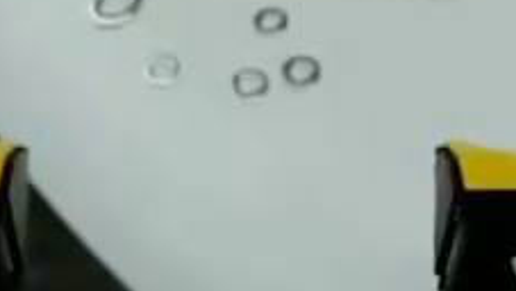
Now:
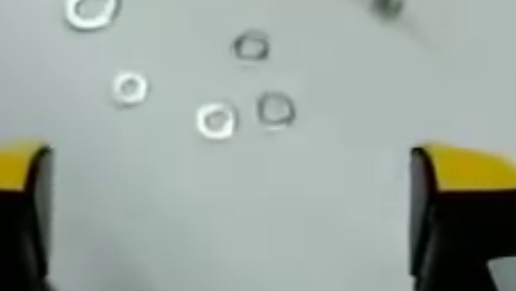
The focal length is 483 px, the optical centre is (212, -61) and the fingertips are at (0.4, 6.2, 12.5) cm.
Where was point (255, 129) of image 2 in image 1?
[283, 88]
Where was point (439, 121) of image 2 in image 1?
[452, 74]
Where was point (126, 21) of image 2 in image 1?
[148, 12]
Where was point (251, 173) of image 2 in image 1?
[283, 129]
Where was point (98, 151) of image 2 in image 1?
[136, 126]
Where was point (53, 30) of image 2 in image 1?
[80, 27]
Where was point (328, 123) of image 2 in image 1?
[349, 80]
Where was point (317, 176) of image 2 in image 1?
[347, 124]
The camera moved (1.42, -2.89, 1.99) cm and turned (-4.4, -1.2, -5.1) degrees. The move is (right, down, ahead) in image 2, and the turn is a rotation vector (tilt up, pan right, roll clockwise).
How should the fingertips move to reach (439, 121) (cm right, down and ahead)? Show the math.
In image 1: (452, 74)
Lens distortion: too large to triangulate
Depth ≈ 19.2 cm
Right of the camera ≈ 10.4 cm
Down from the camera ≈ 8.3 cm
Offset = (right, down, depth) − fingertips = (10.4, 8.3, 19.2) − (0.4, 6.2, 12.5) = (10.0, 2.1, 6.7) cm
Between the fingers? no
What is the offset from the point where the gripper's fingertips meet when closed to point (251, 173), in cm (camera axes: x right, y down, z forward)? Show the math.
In image 1: (283, 129)
Lens distortion: too large to triangulate
Depth ≈ 19.3 cm
Right of the camera ≈ 1.7 cm
Down from the camera ≈ 10.2 cm
Offset = (right, down, depth) − fingertips = (1.7, 10.2, 19.3) − (0.4, 6.2, 12.5) = (1.3, 4.0, 6.8) cm
Between the fingers? no
